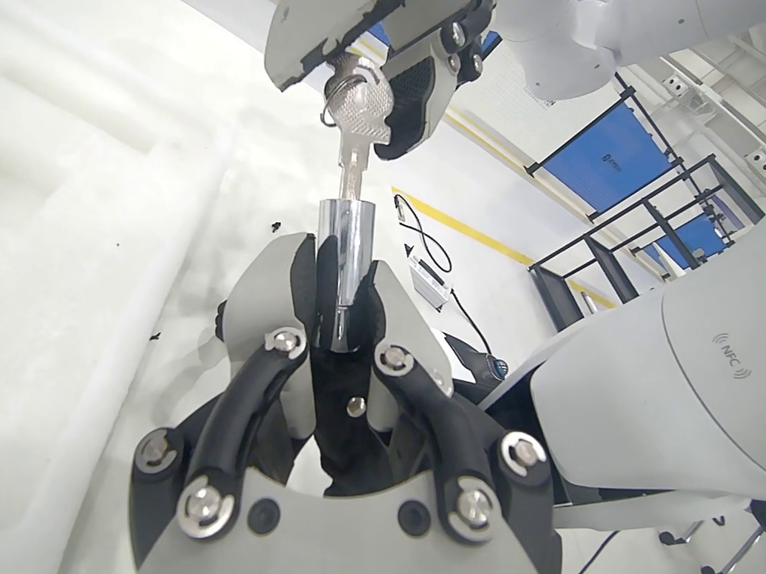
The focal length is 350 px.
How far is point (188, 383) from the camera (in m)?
0.209
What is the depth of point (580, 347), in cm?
41.7
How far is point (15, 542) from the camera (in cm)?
10.6
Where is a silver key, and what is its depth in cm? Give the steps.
Pixel: (360, 99)
Endpoints: (359, 56), (359, 198)
Apparent size = 198 - 56 = 142 px
Physical size: about 4.5 cm
Distance from the camera = focal length * physical size / apparent size = 350 * 4.5 / 142 = 11.1 cm
